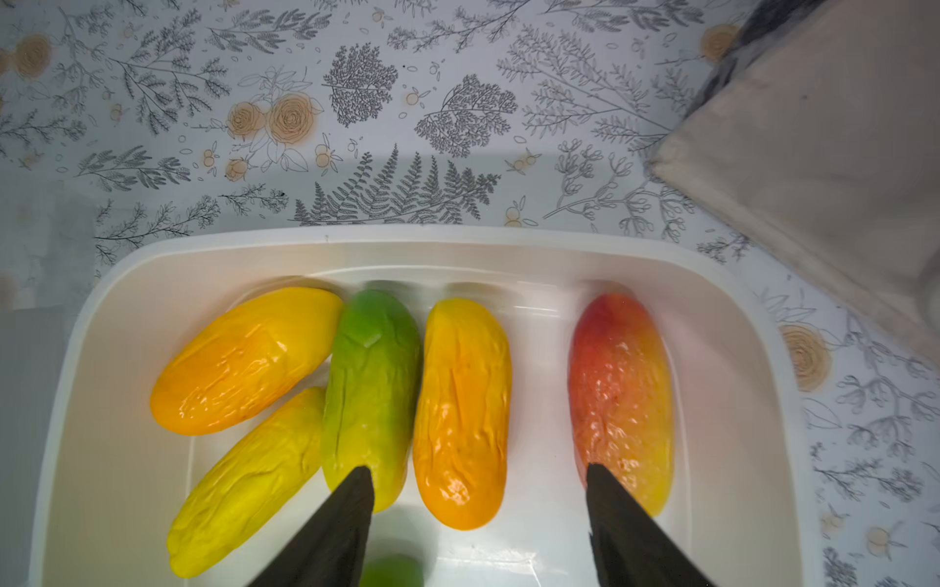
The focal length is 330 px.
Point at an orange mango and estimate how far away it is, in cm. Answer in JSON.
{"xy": [461, 420], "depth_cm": 16.7}
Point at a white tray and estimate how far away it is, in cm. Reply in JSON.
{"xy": [122, 469], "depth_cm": 19.5}
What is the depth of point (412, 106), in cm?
24.9
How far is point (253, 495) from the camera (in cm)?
18.8
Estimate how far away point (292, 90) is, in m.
0.262
